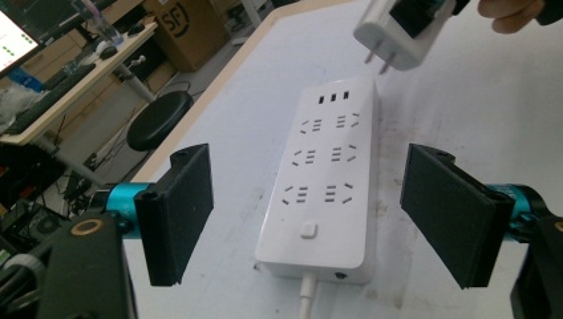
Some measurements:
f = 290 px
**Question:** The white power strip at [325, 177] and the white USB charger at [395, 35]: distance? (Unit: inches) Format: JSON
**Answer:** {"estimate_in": 4.8}

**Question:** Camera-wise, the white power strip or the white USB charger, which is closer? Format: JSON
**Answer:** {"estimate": "white USB charger"}

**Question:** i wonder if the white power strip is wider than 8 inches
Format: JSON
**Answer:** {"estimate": false}

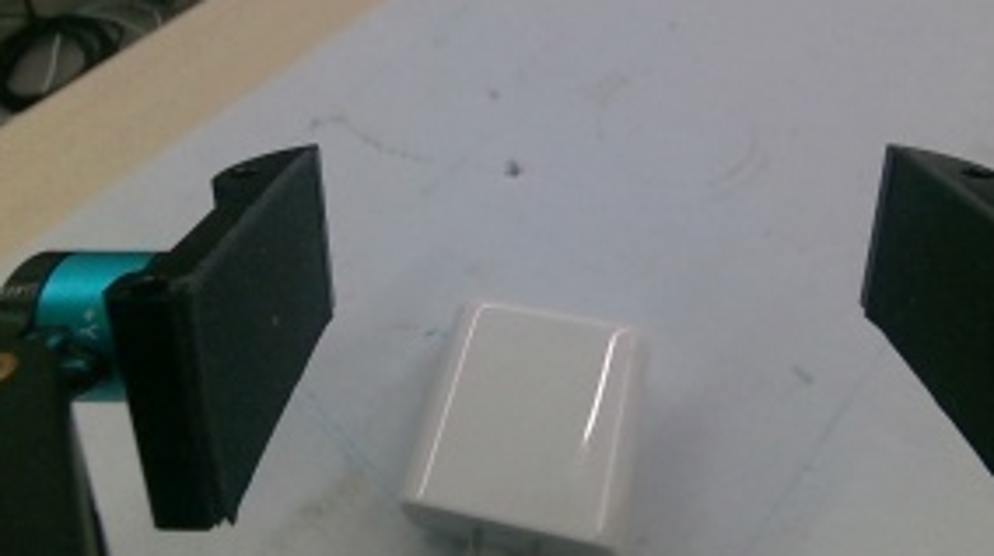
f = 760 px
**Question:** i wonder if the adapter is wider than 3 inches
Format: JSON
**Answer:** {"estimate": false}

